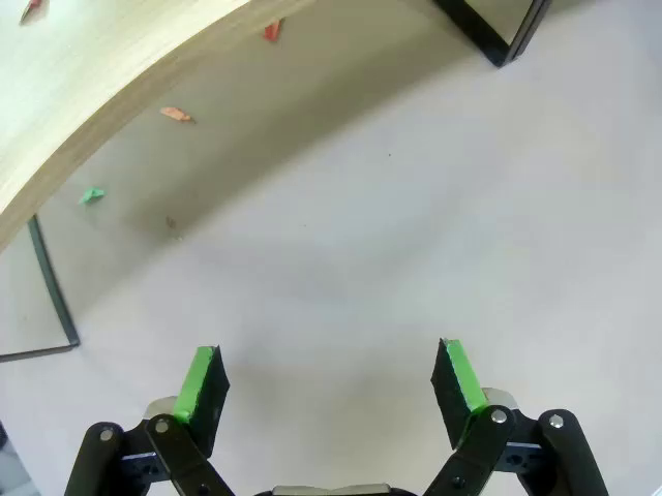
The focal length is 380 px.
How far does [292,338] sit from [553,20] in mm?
334

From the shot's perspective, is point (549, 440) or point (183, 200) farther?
point (183, 200)

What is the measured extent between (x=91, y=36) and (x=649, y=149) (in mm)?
364

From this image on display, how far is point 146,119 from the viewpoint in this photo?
0.263 metres

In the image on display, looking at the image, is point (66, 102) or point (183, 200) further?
point (183, 200)

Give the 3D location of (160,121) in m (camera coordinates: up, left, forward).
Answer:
(0.104, 0.134, 0.261)

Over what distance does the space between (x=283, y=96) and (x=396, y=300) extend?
16.2cm

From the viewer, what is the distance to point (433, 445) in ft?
0.729

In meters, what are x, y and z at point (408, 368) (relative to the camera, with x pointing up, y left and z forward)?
(-0.073, -0.049, 0.228)

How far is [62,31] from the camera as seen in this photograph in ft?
0.305

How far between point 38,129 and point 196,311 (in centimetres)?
17.6

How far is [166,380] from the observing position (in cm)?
24.3

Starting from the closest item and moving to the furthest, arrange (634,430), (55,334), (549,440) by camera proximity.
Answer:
(549,440)
(634,430)
(55,334)

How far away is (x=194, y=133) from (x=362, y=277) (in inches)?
6.32

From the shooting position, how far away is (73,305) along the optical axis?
25.6 cm

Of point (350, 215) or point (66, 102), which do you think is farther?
point (350, 215)

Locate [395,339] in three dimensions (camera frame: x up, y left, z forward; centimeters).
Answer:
(-5.4, -4.1, 23.1)

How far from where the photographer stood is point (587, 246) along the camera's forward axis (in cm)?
22.2

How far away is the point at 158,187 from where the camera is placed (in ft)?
0.840

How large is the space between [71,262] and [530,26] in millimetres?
383

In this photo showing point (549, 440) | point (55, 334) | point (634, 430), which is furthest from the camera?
point (55, 334)

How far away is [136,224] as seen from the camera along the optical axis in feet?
0.838

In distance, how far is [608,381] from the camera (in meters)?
0.211
